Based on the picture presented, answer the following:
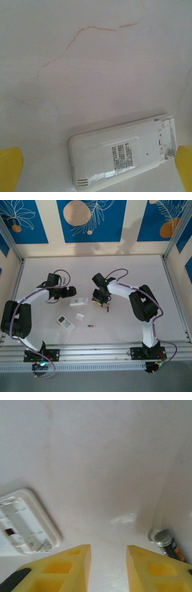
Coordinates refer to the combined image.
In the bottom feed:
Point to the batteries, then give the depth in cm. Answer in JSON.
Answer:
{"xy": [167, 544], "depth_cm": 8.9}

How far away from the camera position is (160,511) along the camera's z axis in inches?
3.32

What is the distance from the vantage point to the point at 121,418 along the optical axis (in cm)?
7.1

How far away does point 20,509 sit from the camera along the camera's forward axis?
0.379 feet

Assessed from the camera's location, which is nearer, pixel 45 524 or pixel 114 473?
pixel 114 473

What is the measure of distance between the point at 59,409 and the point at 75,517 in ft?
0.22

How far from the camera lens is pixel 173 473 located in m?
0.07

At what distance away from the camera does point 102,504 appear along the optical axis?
0.321 ft

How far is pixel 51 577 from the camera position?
0.06m

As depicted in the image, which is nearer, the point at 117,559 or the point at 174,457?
the point at 174,457

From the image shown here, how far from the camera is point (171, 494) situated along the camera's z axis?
77 mm

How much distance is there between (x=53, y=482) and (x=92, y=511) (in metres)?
0.03

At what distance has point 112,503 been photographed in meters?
0.09

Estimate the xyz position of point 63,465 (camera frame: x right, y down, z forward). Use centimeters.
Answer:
(-1.9, -1.9, 9.5)

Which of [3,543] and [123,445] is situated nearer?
[123,445]

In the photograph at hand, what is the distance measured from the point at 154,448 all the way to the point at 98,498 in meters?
0.04

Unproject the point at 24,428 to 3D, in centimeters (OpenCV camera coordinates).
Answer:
(-4.2, -4.0, 9.4)

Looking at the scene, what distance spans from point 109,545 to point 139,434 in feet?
0.25
